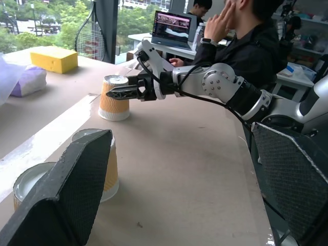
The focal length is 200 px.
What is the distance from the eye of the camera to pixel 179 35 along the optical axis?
1410 mm

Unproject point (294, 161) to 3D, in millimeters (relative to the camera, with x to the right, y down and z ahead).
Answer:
(44, 13, 68)

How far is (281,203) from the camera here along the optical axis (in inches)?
2.99

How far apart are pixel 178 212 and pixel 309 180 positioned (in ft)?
0.813

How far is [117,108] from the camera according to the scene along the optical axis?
426mm

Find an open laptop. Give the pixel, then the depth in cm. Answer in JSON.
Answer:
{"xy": [174, 27], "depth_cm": 138.6}

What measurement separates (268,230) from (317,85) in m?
0.242

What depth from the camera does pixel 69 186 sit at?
0.198ft

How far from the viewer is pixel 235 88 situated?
35.4 cm

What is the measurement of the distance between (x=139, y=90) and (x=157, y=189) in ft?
0.613

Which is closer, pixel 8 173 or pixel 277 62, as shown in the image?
pixel 8 173

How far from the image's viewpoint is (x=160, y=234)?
0.253 meters

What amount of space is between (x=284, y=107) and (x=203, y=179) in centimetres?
18.8

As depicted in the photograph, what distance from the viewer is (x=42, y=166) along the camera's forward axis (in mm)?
209

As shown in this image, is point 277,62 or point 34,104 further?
point 277,62

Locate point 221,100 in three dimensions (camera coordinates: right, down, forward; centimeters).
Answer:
(10.6, -4.4, 37.2)

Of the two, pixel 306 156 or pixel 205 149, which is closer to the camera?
pixel 306 156

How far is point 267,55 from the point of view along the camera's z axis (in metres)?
0.825
